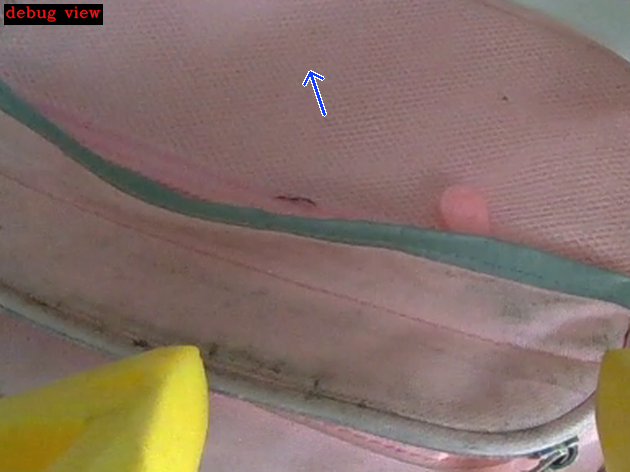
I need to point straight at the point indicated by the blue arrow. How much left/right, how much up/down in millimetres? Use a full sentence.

Lining the jaws up with the point indicated by the blue arrow requires a translation of 28 mm to the left and 0 mm up.

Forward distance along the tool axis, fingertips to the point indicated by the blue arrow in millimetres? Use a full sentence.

The approach-axis offset between the TCP and the point indicated by the blue arrow is 127 mm.

